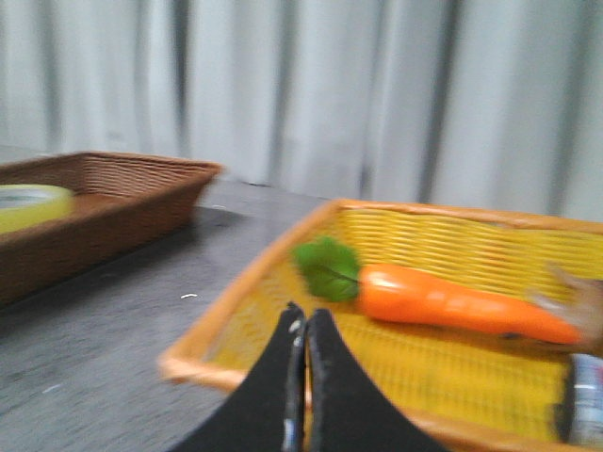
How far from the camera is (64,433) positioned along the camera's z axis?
0.23m

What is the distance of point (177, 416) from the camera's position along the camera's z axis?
9.79 inches

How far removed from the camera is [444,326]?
0.33 metres

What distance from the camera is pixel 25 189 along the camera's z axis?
17.66 inches

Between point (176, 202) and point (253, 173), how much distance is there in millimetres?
278

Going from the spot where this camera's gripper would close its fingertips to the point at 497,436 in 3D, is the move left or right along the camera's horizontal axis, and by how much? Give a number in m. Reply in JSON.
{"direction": "right", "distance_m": 0.062}

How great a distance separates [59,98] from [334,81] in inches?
23.41

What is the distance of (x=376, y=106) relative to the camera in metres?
0.63

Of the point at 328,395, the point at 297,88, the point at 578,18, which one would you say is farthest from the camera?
the point at 297,88

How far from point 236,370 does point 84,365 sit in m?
0.15

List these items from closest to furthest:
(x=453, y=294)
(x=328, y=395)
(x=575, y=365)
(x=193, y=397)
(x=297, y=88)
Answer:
(x=328, y=395)
(x=575, y=365)
(x=193, y=397)
(x=453, y=294)
(x=297, y=88)

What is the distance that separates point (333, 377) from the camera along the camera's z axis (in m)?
0.08

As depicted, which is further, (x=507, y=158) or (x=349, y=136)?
(x=349, y=136)

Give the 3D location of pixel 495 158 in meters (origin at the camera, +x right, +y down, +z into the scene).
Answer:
(0.239, -0.072, 0.584)

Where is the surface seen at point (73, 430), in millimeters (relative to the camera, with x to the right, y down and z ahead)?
(-118, 109, 236)

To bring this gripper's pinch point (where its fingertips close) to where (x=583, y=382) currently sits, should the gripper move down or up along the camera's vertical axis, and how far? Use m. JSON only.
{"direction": "down", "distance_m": 0.045}

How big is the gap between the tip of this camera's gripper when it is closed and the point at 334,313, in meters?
0.23

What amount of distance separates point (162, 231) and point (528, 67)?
0.46m

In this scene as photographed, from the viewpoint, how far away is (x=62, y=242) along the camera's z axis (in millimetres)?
366

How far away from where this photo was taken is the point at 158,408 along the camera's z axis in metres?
0.26

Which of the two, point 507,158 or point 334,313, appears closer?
point 334,313

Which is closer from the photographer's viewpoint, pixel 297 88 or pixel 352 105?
pixel 352 105

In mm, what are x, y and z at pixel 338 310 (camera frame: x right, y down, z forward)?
(25, 70, 344)

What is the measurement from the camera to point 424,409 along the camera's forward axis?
0.823 feet

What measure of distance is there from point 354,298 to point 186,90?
1.850 feet

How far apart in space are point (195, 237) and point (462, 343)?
312mm

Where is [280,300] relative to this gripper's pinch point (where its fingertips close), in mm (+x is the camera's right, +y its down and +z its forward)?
(-16, 21, 172)
